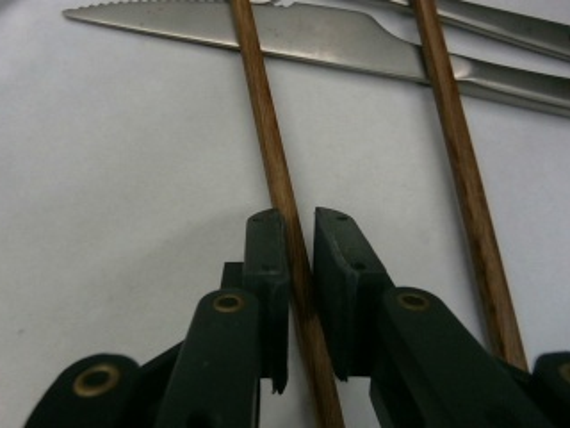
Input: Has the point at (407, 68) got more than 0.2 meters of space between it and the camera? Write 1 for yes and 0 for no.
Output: 0
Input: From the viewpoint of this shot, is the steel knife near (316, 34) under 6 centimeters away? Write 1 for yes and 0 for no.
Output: 0
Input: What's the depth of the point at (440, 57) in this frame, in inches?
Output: 5 inches
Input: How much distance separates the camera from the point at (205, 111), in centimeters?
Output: 12 centimeters
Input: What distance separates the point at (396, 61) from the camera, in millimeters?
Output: 126 millimeters
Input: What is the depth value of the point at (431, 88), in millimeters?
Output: 129 millimeters
